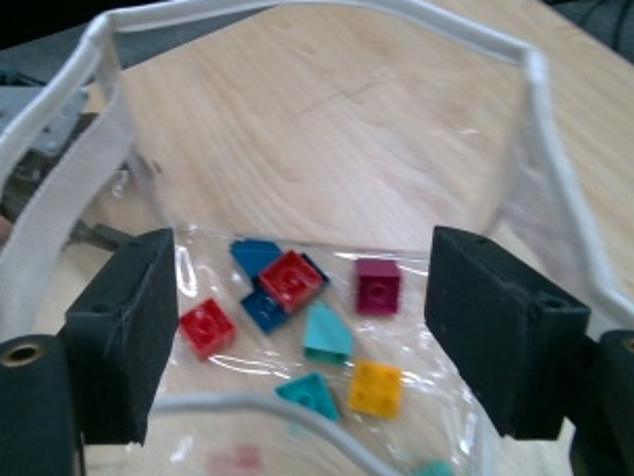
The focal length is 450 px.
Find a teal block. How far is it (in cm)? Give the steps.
Location: (327, 335)
Edge pixels: (325, 361), (333, 312)
Size in pixels = √((333 − 325)² + (361 − 312)²) = 50 px
True size ≈ 3.4 cm
Depth = focal length × true size / size in pixels = 450 × 3.4 / 50 = 30.6 cm
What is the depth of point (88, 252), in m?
0.377
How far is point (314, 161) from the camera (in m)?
0.406
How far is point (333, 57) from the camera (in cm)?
46.7
